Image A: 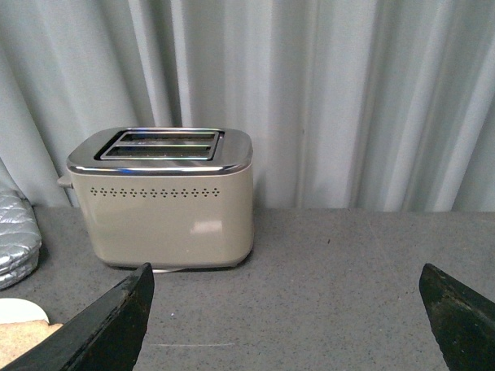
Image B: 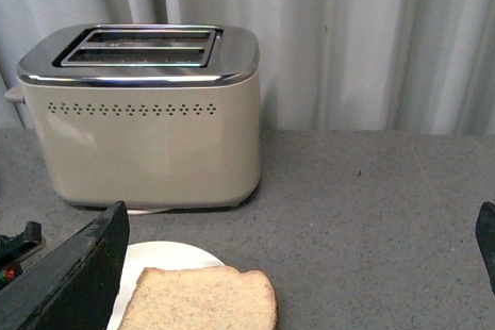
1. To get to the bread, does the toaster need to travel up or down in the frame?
Down
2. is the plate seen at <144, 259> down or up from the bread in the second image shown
Up
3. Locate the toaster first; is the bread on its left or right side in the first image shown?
Left
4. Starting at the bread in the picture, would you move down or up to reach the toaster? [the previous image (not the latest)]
Up
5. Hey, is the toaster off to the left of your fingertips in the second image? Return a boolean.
True
